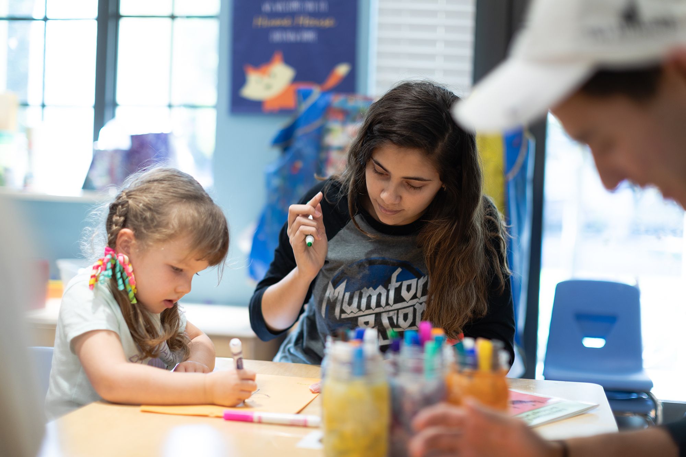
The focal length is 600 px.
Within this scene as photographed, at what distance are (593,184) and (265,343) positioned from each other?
1.67 metres

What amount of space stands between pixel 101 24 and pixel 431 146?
7.49 feet

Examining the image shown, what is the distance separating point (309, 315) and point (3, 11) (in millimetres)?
2572

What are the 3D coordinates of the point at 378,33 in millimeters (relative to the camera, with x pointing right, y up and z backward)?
(159, 877, -2691)

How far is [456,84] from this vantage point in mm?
2623

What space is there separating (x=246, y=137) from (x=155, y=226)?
1.66 meters

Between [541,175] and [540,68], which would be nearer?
[540,68]

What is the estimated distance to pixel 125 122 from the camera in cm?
292

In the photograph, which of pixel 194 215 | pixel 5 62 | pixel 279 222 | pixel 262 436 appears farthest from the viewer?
pixel 5 62

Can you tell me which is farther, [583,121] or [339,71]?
[339,71]

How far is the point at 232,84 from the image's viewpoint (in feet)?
9.04

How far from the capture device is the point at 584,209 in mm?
2799

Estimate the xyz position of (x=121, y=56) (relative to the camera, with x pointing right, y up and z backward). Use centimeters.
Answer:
(-110, 86, -299)

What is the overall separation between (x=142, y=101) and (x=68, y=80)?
1.35 ft

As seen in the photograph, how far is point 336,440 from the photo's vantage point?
0.72 meters

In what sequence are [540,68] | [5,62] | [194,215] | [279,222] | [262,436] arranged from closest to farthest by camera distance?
[540,68] → [262,436] → [194,215] → [279,222] → [5,62]

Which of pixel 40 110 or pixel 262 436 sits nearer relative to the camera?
pixel 262 436

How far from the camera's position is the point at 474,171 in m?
1.41

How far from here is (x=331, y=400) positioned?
0.72 meters

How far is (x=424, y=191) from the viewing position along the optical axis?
137 centimetres

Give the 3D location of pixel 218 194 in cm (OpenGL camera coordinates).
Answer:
(-58, 16, -279)

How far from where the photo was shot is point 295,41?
8.82 ft

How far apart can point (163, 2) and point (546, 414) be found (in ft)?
8.79
